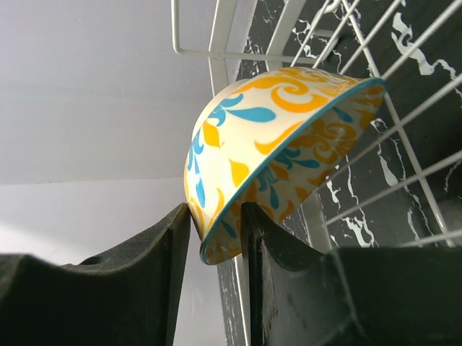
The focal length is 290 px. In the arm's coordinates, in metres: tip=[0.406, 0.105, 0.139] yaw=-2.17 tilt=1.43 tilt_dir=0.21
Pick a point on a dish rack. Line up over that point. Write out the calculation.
Dish rack: pixel (445, 236)
Where the gripper would land: (414, 198)
Gap right in the image ≈ 0.023 m
Gap up in the image ≈ -0.017 m
Image right, in the arm's axes = (cos(yaw), sin(yaw)) = (cos(-2.17), sin(-2.17)) = (-0.564, -0.826)
Image up, in the arm's axes = (-sin(yaw), cos(yaw)) = (0.826, -0.564)
Move = gap right · image right + gap up · image up = 0.023 · (-0.564, -0.826) + (-0.017) · (0.826, -0.564) = (-0.027, -0.009) m
Target = tip + move = (0.406, 0.105) + (-0.027, -0.009) = (0.379, 0.096) m
Length of the move = √((-0.027)² + (-0.009)²) = 0.028 m
Lined up before moving (within 0.02 m)? 0.028 ≥ 0.02, so no
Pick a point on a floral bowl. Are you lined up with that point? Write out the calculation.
Floral bowl: pixel (270, 137)
Where the gripper would land: (414, 198)
Gap right in the image ≈ 0.050 m, after correcting for the viewing angle (in raw pixels, the point is left of the landing spot)
Gap up in the image ≈ 0.037 m
Image right, in the arm's axes = (cos(yaw), sin(yaw)) = (cos(-2.17), sin(-2.17)) = (-0.564, -0.826)
Image up, in the arm's axes = (-sin(yaw), cos(yaw)) = (0.826, -0.564)
Move = gap right · image right + gap up · image up = 0.050 · (-0.564, -0.826) + 0.037 · (0.826, -0.564) = (0.002, -0.062) m
Target = tip + move = (0.406, 0.105) + (0.002, -0.062) = (0.408, 0.043) m
Length of the move = √(0.002² + (-0.062)²) = 0.062 m
Lined up (within 0.02 m)? 0.062 ≥ 0.02, so no
